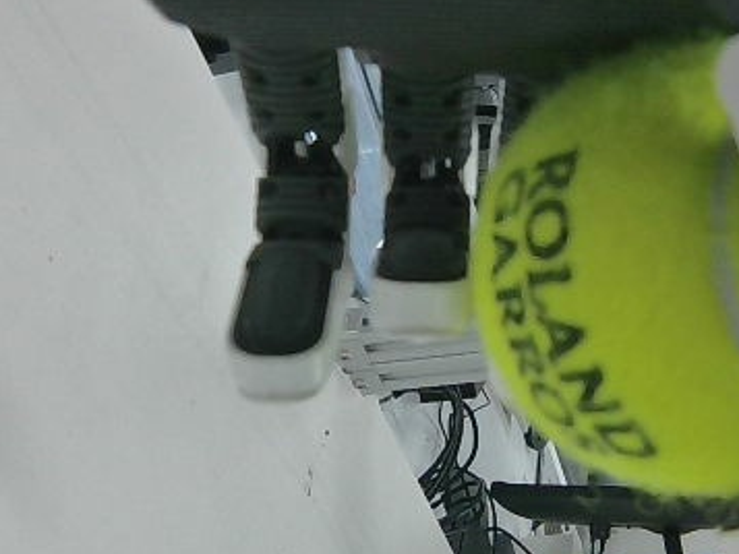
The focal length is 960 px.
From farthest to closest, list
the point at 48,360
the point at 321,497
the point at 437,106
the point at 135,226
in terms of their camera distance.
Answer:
the point at 321,497 > the point at 135,226 > the point at 48,360 > the point at 437,106

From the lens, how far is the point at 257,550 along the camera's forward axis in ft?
1.865

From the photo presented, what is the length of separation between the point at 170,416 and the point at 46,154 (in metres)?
0.148

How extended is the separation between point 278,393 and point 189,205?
15.48 inches

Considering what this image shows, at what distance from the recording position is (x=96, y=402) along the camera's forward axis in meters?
0.451

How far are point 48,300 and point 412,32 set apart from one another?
363 mm

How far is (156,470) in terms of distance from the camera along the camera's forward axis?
0.487 m

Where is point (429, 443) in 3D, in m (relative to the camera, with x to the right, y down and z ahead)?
(0.067, 0.185, 1.051)

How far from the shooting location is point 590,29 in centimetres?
9.7

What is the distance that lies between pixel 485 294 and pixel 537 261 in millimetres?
12

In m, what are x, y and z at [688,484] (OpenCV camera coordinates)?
(0.041, 0.027, 0.121)

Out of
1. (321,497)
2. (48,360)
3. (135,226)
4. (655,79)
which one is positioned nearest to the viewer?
(655,79)

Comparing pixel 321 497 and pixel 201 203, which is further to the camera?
pixel 321 497

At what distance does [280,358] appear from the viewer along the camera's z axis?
17.0 centimetres

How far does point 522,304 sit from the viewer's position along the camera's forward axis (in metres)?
0.122

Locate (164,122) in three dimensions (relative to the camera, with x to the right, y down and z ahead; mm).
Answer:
(-112, -84, 537)

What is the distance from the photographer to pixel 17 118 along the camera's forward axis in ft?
1.404

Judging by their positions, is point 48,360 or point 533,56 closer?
point 533,56

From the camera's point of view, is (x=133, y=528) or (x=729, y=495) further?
(x=133, y=528)

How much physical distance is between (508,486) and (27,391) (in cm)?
69.3

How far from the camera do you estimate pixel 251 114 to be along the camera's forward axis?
180 mm

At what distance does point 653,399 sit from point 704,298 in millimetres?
15

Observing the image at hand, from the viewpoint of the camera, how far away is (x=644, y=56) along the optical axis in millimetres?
101
